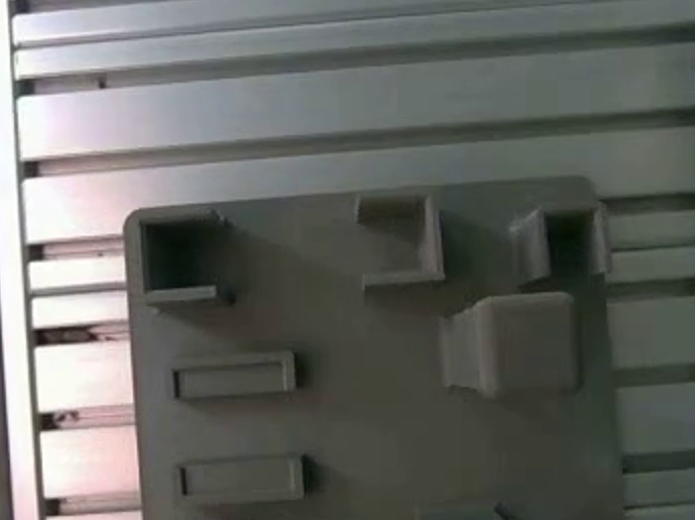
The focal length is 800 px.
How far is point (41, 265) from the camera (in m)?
0.375
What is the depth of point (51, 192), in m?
0.376
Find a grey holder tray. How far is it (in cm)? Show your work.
Location: (375, 392)
Edge pixels: (140, 445), (614, 408)
Apparent size = sqrt((614 - 140)^2 + (445 - 408)^2) = 475 px
True size: about 21.6 cm
Depth = focal length * true size / apparent size = 800 * 21.6 / 475 = 36.4 cm
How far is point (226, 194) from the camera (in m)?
0.373
